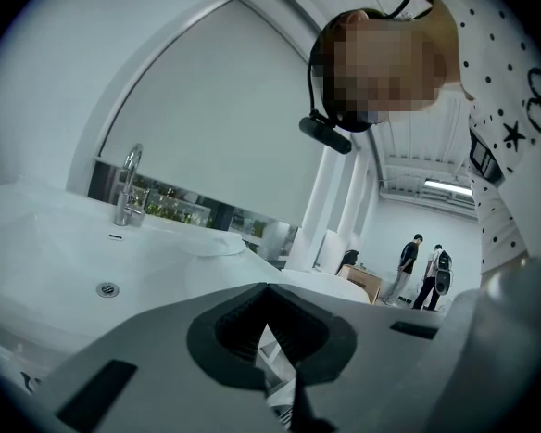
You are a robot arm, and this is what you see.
Is the spot at [261, 261] located more distant from the camera compared to the spot at [381, 140]? True or false? False.
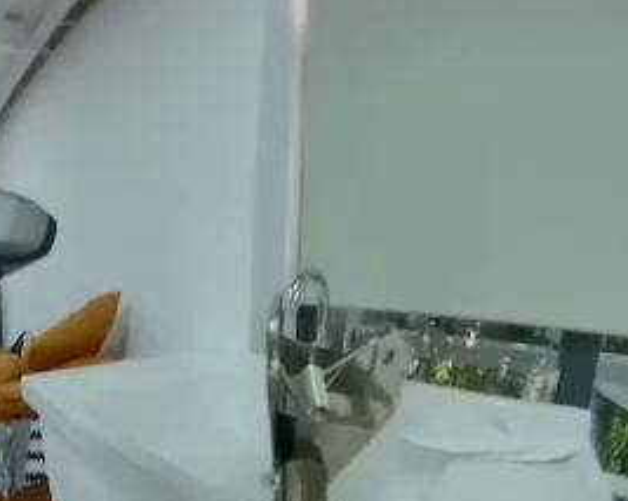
Is the spot at [417, 36] located more distant from the camera compared to the spot at [107, 311]? True or false? False.
